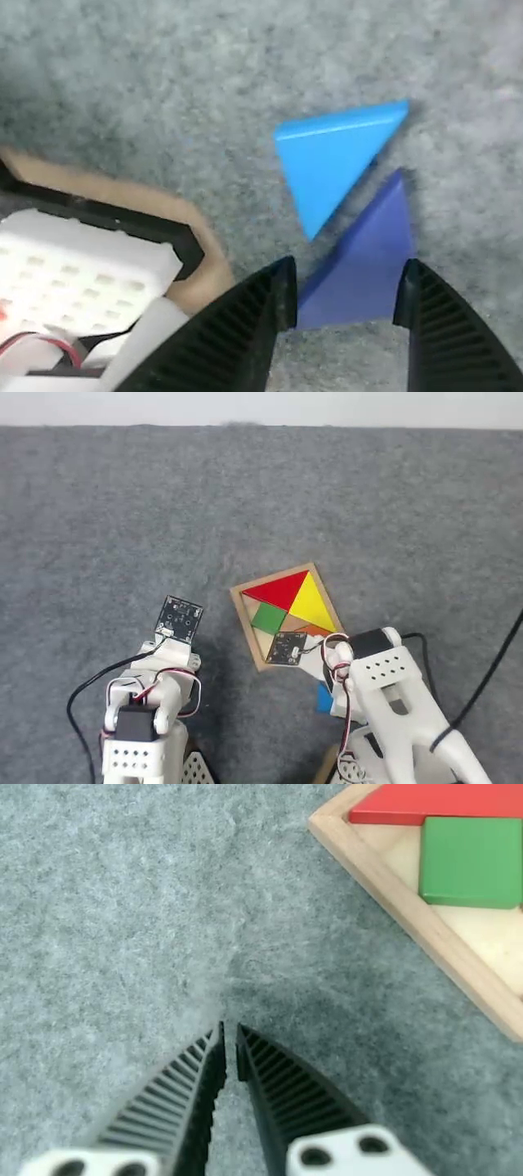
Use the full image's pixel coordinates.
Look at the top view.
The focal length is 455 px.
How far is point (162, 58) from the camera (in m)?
0.118
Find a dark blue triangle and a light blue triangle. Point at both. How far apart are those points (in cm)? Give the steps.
Dark blue triangle: at (366, 252), depth: about 13.8 cm
Light blue triangle: at (331, 157), depth: about 11.9 cm
Gap in the image plane: about 3.0 cm
Depth gap = 13.8 - 11.9 = 1.9 cm
Straight-line distance = sqrt(gap in the image plane^2 + depth gap^2) = sqrt(3.0^2 + 1.9^2) = 3.6 cm
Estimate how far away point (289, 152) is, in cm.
12.1
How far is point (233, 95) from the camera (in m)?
0.118
